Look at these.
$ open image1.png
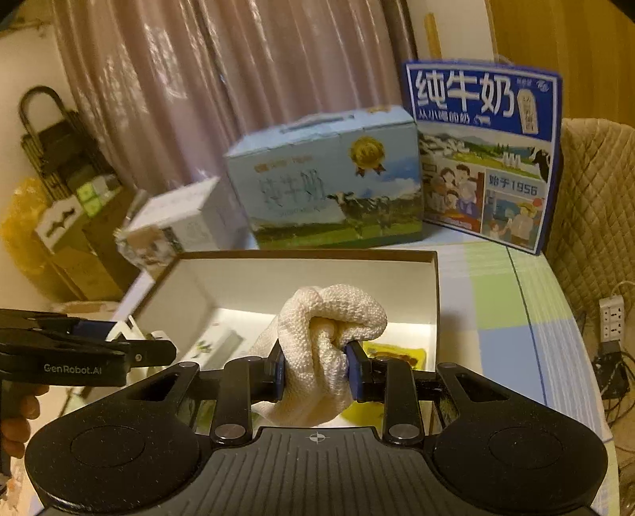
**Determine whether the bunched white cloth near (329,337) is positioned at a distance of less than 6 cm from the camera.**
Nope.

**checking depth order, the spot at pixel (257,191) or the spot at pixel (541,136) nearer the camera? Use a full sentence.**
Weighing the spot at pixel (257,191) against the spot at pixel (541,136) for camera distance, the nearer is the spot at pixel (541,136).

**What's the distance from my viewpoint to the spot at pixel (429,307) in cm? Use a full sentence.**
The range from the camera to the spot at pixel (429,307) is 32.6 cm.

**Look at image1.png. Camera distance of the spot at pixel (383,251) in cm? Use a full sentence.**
Seen from the camera, the spot at pixel (383,251) lies at a depth of 29.5 cm.

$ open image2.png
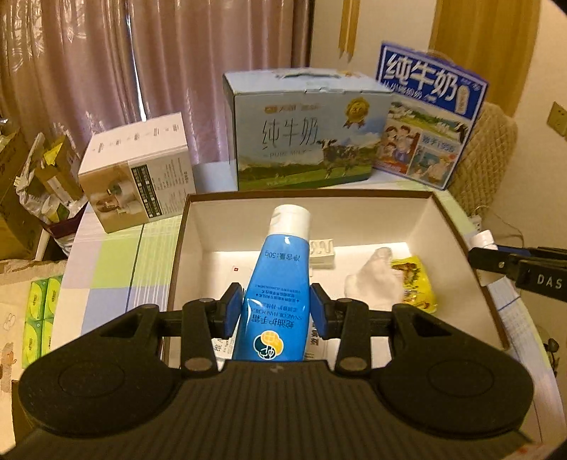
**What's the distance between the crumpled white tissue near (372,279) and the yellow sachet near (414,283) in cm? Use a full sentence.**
The segment joining the crumpled white tissue near (372,279) and the yellow sachet near (414,283) has a length of 8.8 cm.

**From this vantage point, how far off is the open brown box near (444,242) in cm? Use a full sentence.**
The open brown box near (444,242) appears at a camera distance of 31.4 cm.

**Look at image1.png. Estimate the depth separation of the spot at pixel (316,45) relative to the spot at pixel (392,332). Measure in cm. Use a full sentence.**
Relative to the camera, the spot at pixel (316,45) is deeper than the spot at pixel (392,332) by 63.3 cm.

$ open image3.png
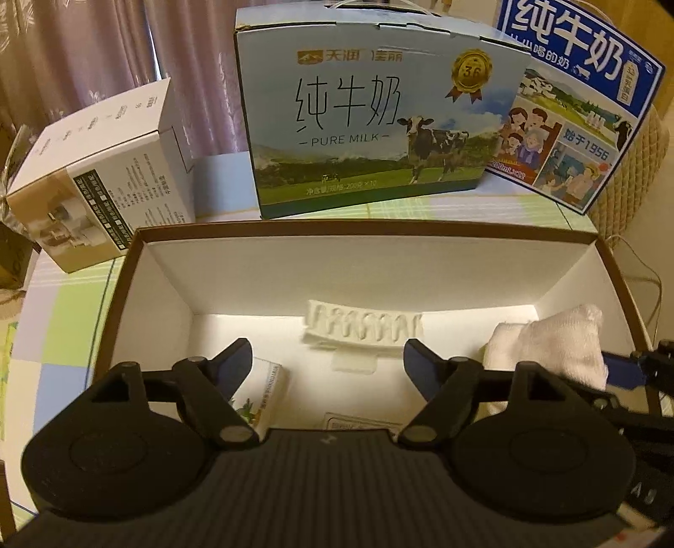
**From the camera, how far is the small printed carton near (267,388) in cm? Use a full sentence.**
The camera depth at the small printed carton near (267,388) is 20.8 cm.

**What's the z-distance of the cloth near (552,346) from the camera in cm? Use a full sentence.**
The cloth near (552,346) has a depth from the camera of 13.4 cm.

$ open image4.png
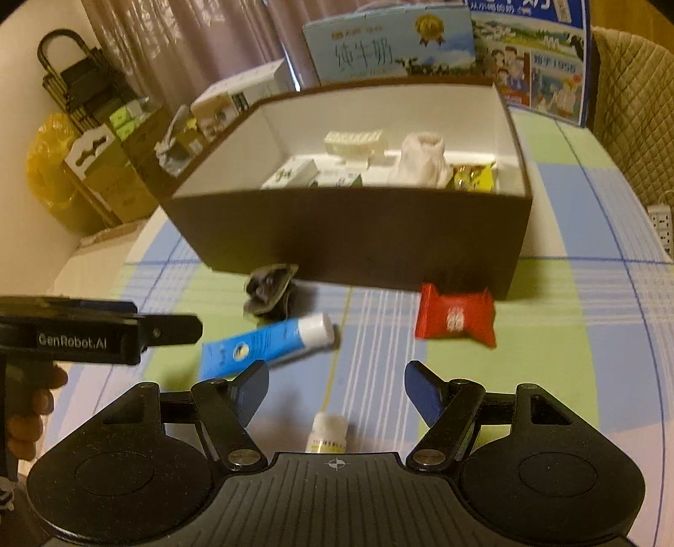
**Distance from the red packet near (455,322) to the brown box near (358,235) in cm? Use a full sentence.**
The brown box near (358,235) and the red packet near (455,322) sit about 10.2 cm from each other.

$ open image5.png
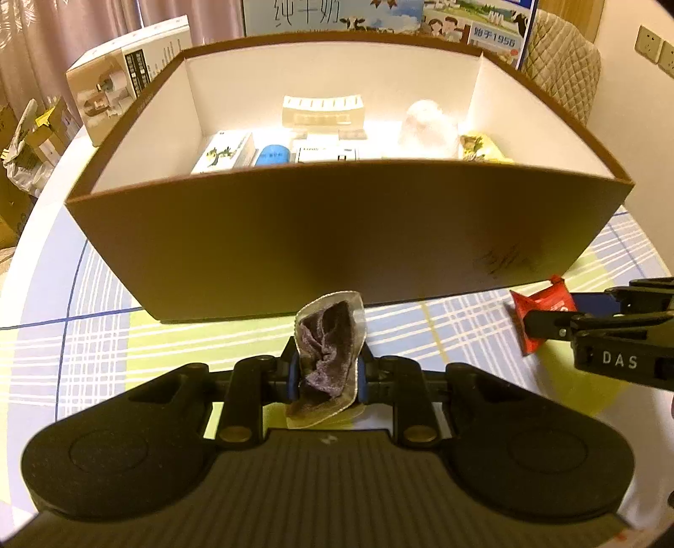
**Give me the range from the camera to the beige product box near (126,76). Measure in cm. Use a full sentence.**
Seen from the camera, the beige product box near (126,76) lies at a depth of 29.2 cm.

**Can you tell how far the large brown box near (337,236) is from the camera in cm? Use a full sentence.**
The z-distance from the camera to the large brown box near (337,236) is 14.8 cm.

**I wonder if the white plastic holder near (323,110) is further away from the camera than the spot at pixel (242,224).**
Yep.

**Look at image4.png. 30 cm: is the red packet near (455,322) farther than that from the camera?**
Nope.

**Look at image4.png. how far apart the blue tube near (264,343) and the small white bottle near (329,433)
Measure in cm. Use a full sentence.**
A string stretched from the blue tube near (264,343) to the small white bottle near (329,433) would measure 11.1 cm.

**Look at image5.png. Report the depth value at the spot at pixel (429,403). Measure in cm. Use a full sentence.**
Looking through the camera, the spot at pixel (429,403) is about 7.3 cm away.

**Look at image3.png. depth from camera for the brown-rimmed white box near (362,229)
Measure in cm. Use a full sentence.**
Seen from the camera, the brown-rimmed white box near (362,229) lies at a depth of 18.0 cm.

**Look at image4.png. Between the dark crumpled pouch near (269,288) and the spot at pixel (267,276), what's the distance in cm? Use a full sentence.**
The actual distance between the dark crumpled pouch near (269,288) and the spot at pixel (267,276) is close to 1.8 cm.

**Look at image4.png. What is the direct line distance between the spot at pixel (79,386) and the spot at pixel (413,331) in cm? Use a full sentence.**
Going straight from the spot at pixel (79,386) to the spot at pixel (413,331) covers 44.4 cm.

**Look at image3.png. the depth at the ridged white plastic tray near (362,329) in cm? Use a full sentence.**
The camera sees the ridged white plastic tray near (362,329) at a depth of 21.8 cm.

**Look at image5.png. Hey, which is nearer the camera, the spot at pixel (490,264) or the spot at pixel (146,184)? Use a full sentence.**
Between the spot at pixel (146,184) and the spot at pixel (490,264), the nearer to the camera turns out to be the spot at pixel (146,184).

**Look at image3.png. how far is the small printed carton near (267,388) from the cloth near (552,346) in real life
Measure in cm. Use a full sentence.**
The vector from the cloth near (552,346) to the small printed carton near (267,388) has a length of 18.5 cm.

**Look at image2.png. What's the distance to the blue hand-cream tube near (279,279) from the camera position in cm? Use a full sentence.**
From the lens, the blue hand-cream tube near (279,279) is about 14.7 cm away.

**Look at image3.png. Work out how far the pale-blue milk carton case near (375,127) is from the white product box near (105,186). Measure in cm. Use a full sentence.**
In the real scene, the pale-blue milk carton case near (375,127) and the white product box near (105,186) are separated by 24.9 cm, point to point.

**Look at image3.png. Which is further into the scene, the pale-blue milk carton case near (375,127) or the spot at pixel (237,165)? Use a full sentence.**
Between the pale-blue milk carton case near (375,127) and the spot at pixel (237,165), the greater distance from the camera belongs to the spot at pixel (237,165).

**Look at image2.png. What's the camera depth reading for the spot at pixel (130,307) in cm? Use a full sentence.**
The camera is separated from the spot at pixel (130,307) by 32.1 cm.

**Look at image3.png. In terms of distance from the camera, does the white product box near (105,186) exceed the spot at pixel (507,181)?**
Nope.

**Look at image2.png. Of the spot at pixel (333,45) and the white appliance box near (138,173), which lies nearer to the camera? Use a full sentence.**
Comparing how far the spot at pixel (333,45) and the white appliance box near (138,173) are from the camera, the nearer is the white appliance box near (138,173).

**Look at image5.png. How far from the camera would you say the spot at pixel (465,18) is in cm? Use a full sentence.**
The range from the camera to the spot at pixel (465,18) is 37.1 cm.

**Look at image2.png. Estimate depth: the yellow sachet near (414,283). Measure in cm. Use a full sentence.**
Relative to the camera, the yellow sachet near (414,283) sits at a depth of 34.3 cm.

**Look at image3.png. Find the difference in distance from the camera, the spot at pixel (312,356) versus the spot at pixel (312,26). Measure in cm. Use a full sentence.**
Relative to the spot at pixel (312,26), the spot at pixel (312,356) is further back by 7.5 cm.

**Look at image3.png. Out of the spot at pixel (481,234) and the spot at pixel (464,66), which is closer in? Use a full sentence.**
When the spot at pixel (481,234) and the spot at pixel (464,66) are compared by distance to the camera, the closer is the spot at pixel (481,234).

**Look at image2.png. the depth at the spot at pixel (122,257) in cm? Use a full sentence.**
The range from the camera to the spot at pixel (122,257) is 37.6 cm.

